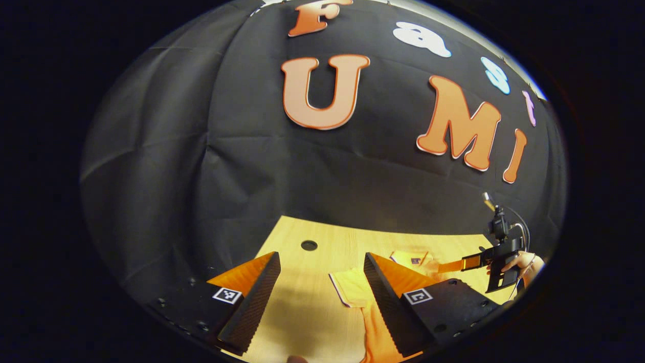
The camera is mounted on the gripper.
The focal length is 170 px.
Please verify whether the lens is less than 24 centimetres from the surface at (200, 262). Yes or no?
No.
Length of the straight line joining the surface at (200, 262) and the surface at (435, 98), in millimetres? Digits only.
1229
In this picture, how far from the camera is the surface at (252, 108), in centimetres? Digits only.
51
